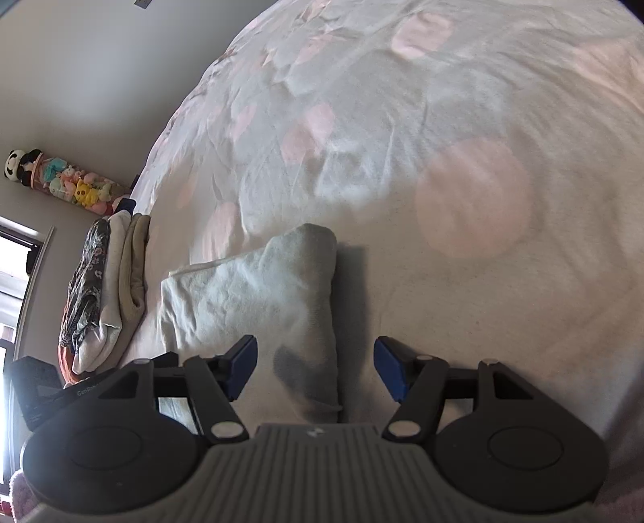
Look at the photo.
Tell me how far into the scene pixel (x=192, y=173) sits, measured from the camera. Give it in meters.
0.481 m
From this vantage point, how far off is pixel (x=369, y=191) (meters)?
0.197 m
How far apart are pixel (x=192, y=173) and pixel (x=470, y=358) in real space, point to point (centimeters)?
50.7 cm
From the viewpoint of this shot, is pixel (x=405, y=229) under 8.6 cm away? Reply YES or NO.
NO
